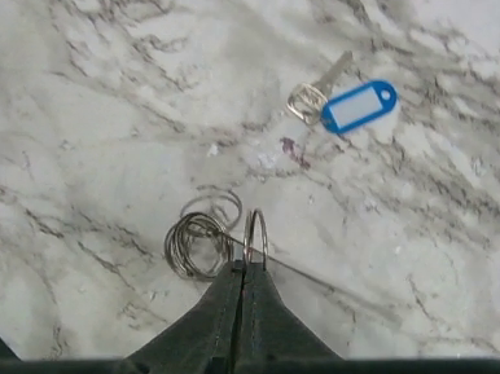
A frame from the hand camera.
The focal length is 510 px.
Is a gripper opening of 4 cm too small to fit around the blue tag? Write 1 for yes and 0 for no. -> 0
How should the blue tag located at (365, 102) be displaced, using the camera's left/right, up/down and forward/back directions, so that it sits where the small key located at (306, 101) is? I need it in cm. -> Left 3.6 cm, up 0.2 cm and forward 0.5 cm
